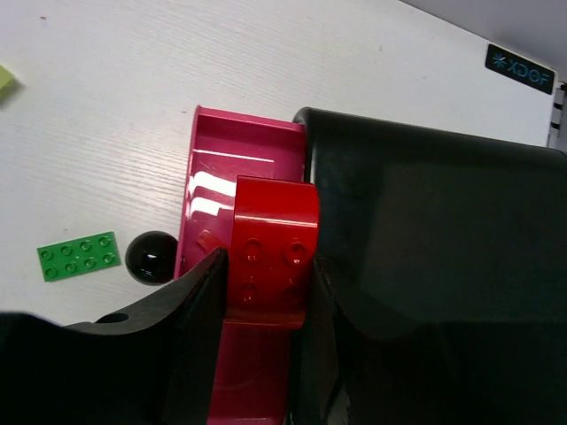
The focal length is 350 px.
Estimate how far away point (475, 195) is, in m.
0.204
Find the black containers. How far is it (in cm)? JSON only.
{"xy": [425, 248], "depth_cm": 19.5}
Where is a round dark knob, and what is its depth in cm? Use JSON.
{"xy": [149, 257], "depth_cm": 18.5}
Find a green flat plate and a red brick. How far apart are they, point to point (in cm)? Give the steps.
Green flat plate: at (78, 255), depth ≈ 31.3 cm
Red brick: at (270, 239), depth ≈ 13.1 cm
Difference in the image plane ≈ 18.4 cm
Depth difference = 31.3 - 13.1 = 18.2 cm
Total distance = √(difference in the image plane² + depth difference²) = √(18.4² + 18.2²) = 25.9 cm
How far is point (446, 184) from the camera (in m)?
0.200
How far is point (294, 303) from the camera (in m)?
0.135
